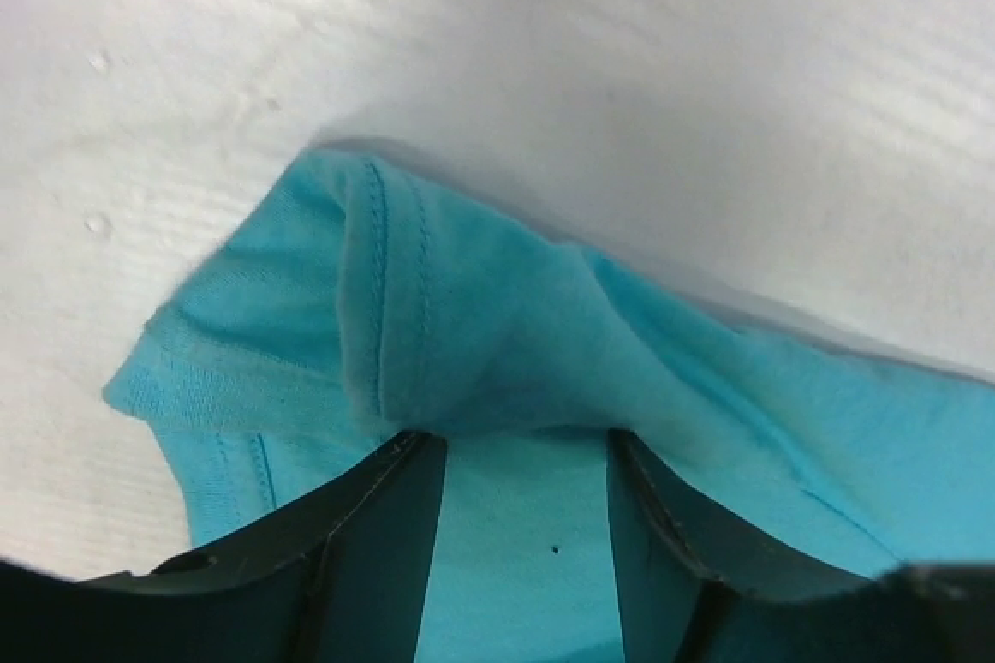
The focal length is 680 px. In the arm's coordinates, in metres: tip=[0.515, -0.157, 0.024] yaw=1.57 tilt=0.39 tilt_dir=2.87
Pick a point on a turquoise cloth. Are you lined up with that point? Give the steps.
Turquoise cloth: pixel (374, 307)
Where the gripper would land: (521, 438)
Error right in the picture ≈ -0.028 m
Error up in the picture ≈ 0.035 m
Picture right, in the arm's axes = (cos(yaw), sin(yaw)) = (cos(1.57), sin(1.57)) = (0.001, 1.000)
Picture up, in the arm's axes = (-sin(yaw), cos(yaw)) = (-1.000, 0.001)
Move = error right * picture right + error up * picture up = -0.028 * (0.001, 1.000) + 0.035 * (-1.000, 0.001) = (-0.035, -0.028) m
Target = tip + move = (0.515, -0.157) + (-0.035, -0.028) = (0.480, -0.185) m
Length of the move = sqrt((-0.035)^2 + (-0.028)^2) = 0.045 m
Lined up (within 0.02 m)? 0.045 >= 0.02, so no
